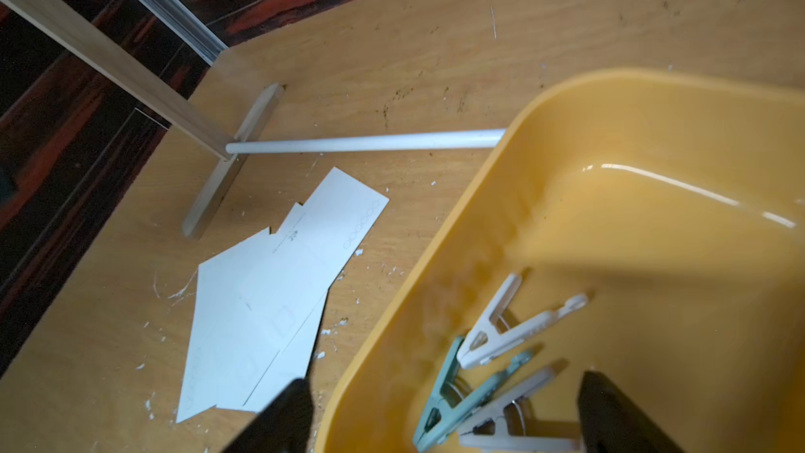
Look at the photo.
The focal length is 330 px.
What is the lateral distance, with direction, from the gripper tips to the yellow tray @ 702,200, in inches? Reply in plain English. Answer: Compared with the fingertips, the yellow tray @ 702,200 sits off to the side by 5.6 in right.
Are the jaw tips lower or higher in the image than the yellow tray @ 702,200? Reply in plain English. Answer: The jaw tips are lower in the image.
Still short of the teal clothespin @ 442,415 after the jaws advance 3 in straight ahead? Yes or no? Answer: no
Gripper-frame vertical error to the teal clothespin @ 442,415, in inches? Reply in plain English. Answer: The gripper's vertical error to the teal clothespin @ 442,415, expressed in its own frame, is 3.3 in down.
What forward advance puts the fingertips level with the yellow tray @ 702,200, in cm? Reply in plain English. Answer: Measured along the approach axis, the fingertips are short of the yellow tray @ 702,200 by 10.0 cm.
